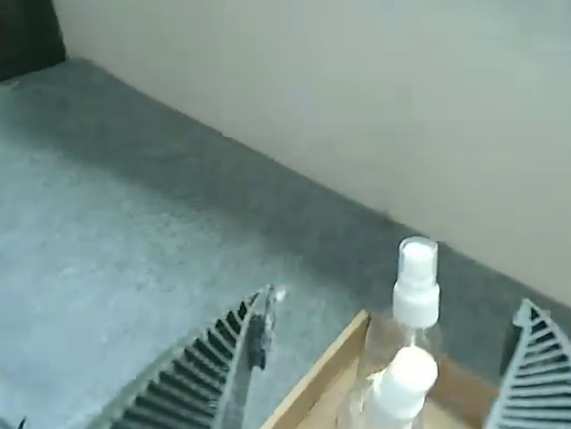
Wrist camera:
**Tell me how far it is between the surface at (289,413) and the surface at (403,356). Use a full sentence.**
Between the surface at (289,413) and the surface at (403,356), the distance is 12.0 centimeters.

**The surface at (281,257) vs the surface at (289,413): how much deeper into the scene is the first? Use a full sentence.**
The camera's distance to the surface at (281,257) is greater than its distance to the surface at (289,413) by 12.5 centimeters.

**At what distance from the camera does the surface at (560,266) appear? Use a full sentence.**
The camera's distance to the surface at (560,266) comes out to 36.3 centimeters.

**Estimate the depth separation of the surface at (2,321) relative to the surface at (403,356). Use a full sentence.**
Relative to the camera, the surface at (2,321) is deeper than the surface at (403,356) by 17.3 centimeters.

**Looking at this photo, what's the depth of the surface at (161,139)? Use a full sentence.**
The camera is separated from the surface at (161,139) by 52.3 centimeters.

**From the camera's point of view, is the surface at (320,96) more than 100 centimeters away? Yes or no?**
no

